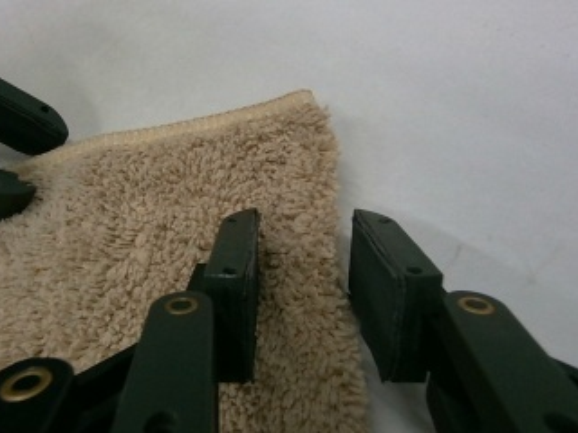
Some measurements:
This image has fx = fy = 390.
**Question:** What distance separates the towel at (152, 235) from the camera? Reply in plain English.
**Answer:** As far as I can tell, the towel at (152, 235) is 107 mm from the camera.

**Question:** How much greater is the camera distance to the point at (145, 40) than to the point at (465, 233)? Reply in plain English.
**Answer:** Compared with the point at (465, 233), the point at (145, 40) is farther from the lens by 66 mm.

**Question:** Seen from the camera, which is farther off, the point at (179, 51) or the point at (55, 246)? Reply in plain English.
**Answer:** Of the point at (179, 51) and the point at (55, 246), the one farther from the camera is the point at (179, 51).

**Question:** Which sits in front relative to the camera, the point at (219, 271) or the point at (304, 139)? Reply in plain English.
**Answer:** Between the point at (219, 271) and the point at (304, 139), the one that comes first in depth is the point at (219, 271).

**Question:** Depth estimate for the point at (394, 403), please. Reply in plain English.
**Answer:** The point at (394, 403) lies at roughly 85 mm from the camera.

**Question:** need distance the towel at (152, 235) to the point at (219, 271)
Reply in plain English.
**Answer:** distance from the towel at (152, 235) to the point at (219, 271) is roughly 46 mm

